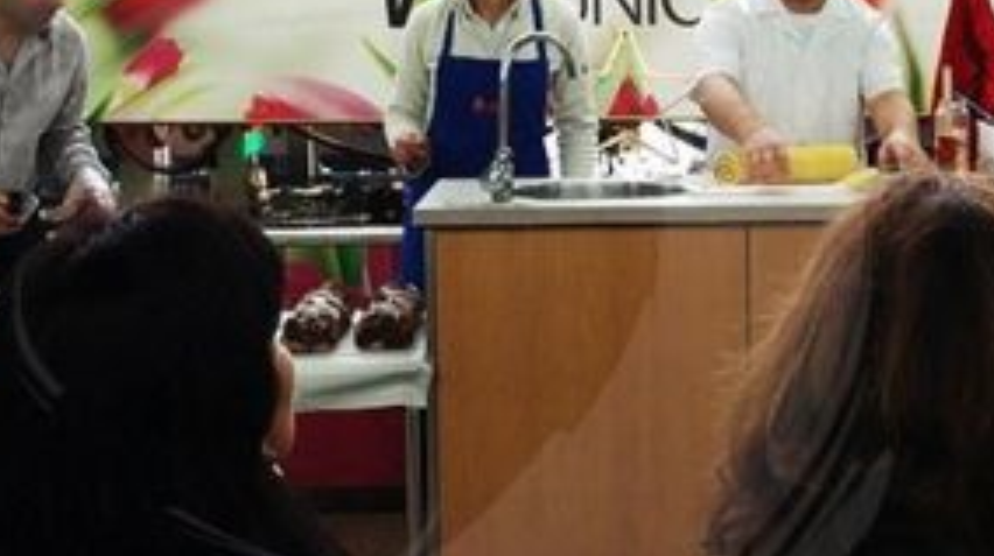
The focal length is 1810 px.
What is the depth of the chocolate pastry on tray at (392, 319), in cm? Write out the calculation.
Edges: (352, 321), (424, 321)
Actual size ~ 10.1 cm
Size in the image = 424 - 352 = 72 px
Distance = focal length * actual size / size in the image = 1810 * 10.1 / 72 = 253.9 cm
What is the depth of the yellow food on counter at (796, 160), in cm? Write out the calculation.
Edges: (712, 165), (864, 165)
Actual size ~ 23.9 cm
Size in the image = 864 - 712 = 152 px
Distance = focal length * actual size / size in the image = 1810 * 23.9 / 152 = 284.6 cm
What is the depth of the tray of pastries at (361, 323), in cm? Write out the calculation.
Edges: (282, 319), (424, 319)
Actual size ~ 20.1 cm
Size in the image = 424 - 282 = 142 px
Distance = focal length * actual size / size in the image = 1810 * 20.1 / 142 = 256.2 cm
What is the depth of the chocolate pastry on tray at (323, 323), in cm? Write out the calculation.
Edges: (282, 319), (353, 319)
Actual size ~ 10.0 cm
Size in the image = 353 - 282 = 71 px
Distance = focal length * actual size / size in the image = 1810 * 10.0 / 71 = 254.9 cm
